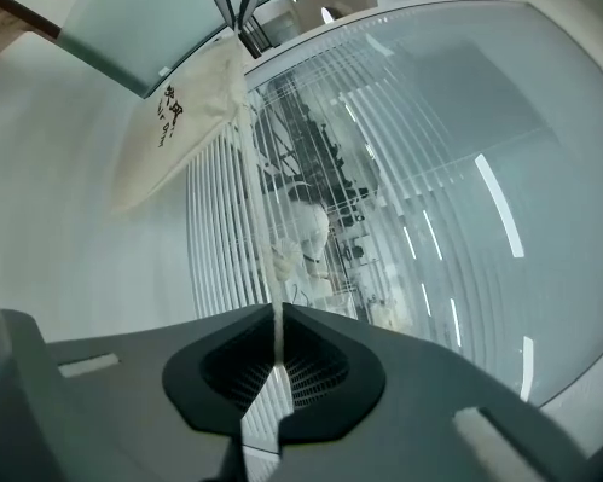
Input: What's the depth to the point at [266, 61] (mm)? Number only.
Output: 415
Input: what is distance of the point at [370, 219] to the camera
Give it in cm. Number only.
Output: 31.5
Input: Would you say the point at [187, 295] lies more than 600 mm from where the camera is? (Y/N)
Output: N
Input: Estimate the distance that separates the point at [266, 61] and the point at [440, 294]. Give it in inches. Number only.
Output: 29.7
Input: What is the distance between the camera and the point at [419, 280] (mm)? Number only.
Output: 277
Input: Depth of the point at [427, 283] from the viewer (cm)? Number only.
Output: 27.2
